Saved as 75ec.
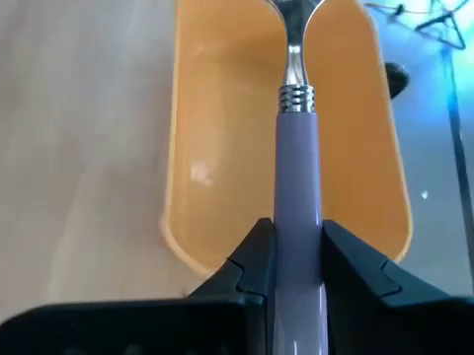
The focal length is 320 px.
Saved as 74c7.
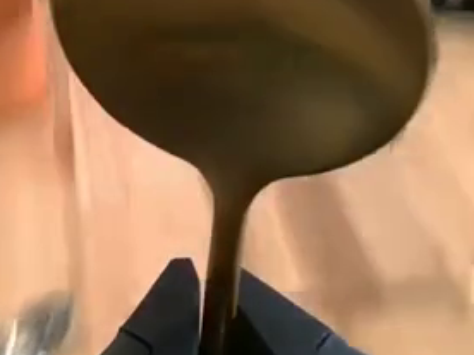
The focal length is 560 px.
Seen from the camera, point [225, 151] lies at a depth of 8 centimetres.
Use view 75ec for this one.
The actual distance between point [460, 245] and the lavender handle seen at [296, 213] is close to 171 centimetres.
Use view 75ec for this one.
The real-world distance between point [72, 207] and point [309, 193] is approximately 17 centimetres.
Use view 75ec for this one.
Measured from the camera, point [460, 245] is 140 centimetres away.
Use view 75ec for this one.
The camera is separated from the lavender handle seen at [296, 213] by 9 centimetres.
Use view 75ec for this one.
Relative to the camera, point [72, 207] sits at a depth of 21 centimetres.
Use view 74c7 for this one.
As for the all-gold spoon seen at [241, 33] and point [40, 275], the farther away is point [40, 275].
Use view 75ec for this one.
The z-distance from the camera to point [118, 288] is 20 centimetres.
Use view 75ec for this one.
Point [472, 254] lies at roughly 141 centimetres from the camera.
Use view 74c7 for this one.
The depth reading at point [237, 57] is 7 centimetres.
